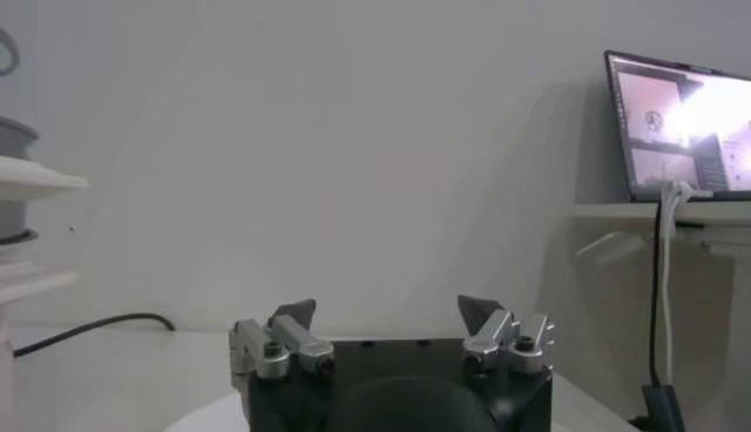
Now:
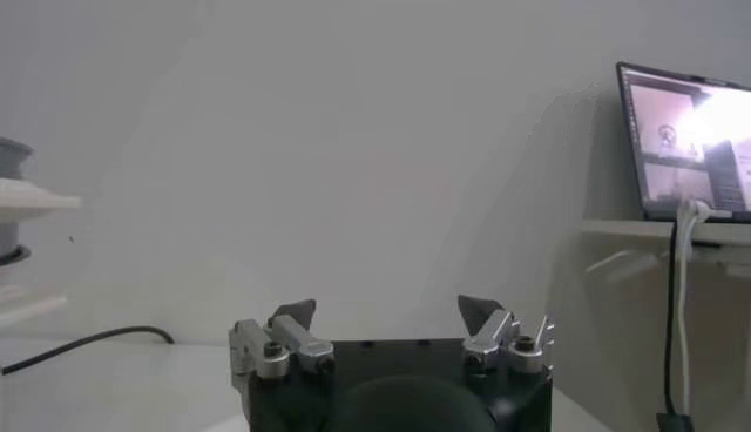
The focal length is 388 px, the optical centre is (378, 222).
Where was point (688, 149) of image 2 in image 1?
[674, 134]
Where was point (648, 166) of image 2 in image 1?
[635, 151]
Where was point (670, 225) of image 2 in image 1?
[655, 206]
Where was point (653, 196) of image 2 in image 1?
[640, 181]
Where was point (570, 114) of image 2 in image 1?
[560, 102]
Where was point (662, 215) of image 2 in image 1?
[648, 197]
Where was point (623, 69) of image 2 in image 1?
[611, 57]
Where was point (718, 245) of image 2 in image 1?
[702, 226]
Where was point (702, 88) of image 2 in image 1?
[687, 75]
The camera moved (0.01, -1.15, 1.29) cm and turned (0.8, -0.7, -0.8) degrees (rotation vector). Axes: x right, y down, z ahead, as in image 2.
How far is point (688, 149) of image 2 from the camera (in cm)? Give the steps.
In image 1: (674, 134)
Lens distortion: small
Corrected for the turn = (674, 134) rotated by (-0.8, 0.7, 0.8) degrees = (682, 143)
Parallax in x = 682 − 688 = -6 px, too small to triangulate
Depth by eye ≈ 57.0 cm
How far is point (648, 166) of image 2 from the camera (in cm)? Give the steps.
In image 1: (635, 151)
Lens distortion: small
Corrected for the turn = (635, 151) rotated by (-0.8, 0.7, 0.8) degrees = (642, 160)
Parallax in x = 642 − 648 = -6 px, too small to triangulate
Depth by eye ≈ 54.8 cm
